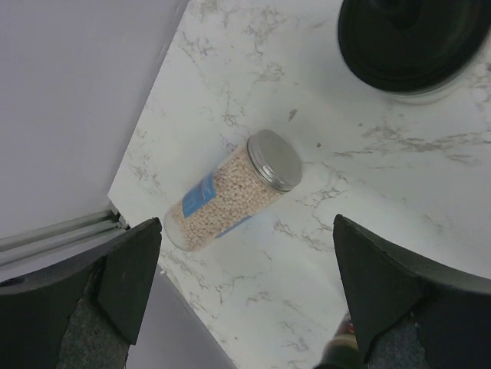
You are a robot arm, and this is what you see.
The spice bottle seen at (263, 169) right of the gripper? Yes
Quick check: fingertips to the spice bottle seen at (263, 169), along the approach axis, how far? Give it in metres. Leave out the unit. 0.085
